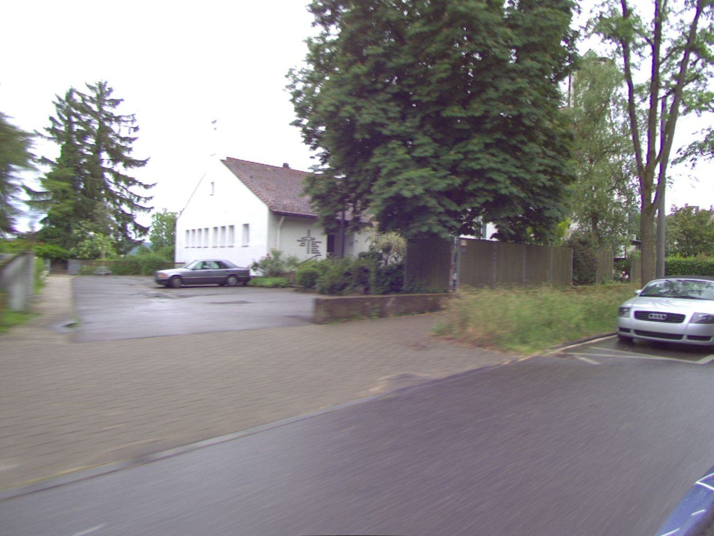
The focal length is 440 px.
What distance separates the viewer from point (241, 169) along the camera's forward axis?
28.9 metres

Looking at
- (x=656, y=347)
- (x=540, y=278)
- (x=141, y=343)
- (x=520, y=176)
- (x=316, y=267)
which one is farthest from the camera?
(x=316, y=267)

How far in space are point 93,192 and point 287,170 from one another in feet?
65.3

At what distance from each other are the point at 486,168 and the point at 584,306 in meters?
4.82

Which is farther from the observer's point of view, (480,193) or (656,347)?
(480,193)

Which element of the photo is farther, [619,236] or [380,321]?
[619,236]

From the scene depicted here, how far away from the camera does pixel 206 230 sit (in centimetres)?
3156

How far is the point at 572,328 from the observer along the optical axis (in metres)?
9.07

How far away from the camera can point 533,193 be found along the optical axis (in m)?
15.6

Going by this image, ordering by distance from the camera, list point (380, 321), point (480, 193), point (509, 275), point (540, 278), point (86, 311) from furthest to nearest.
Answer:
1. point (540, 278)
2. point (509, 275)
3. point (480, 193)
4. point (86, 311)
5. point (380, 321)

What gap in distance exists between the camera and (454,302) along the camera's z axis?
29.5 ft

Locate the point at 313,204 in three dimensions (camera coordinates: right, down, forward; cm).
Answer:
(-151, -210, 1524)

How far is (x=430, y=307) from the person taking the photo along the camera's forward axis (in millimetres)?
12215

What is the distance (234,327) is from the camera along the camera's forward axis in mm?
8813

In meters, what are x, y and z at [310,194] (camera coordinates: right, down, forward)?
(-1.73, -2.66, 16.54)

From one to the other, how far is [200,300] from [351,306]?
6.78m

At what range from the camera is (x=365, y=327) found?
30.6 ft

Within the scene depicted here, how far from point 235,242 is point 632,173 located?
76.0 feet

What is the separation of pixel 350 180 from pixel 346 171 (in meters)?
0.35

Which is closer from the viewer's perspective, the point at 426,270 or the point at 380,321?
the point at 380,321

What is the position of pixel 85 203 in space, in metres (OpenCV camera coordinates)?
(-27.08, -6.15, 43.88)

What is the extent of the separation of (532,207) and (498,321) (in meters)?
9.70

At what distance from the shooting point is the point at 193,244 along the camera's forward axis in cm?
3346
